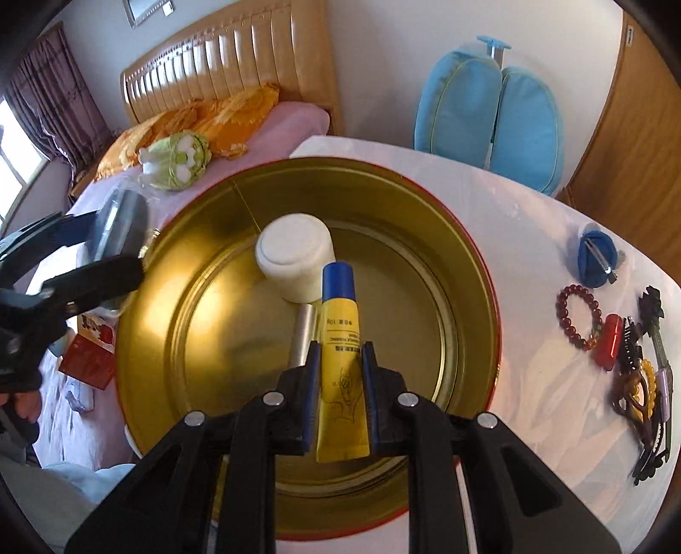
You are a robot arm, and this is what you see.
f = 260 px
(1) Is it the big round gold tin seen at [404, 204] or the white-covered table seen at [531, 238] that's farther from the camera?
Solution: white-covered table
(2) farther from camera: the blue cap seen at [339, 282] or the white jar seen at [294, 260]?
Solution: white jar
(3) is the surface at [506, 104] behind the surface at [368, 380] depth-wise
(Y/N)
Solution: Y
(4) Which one is less deep in the scene, the surface at [343, 294] or the surface at [424, 193]?
Solution: surface at [343, 294]
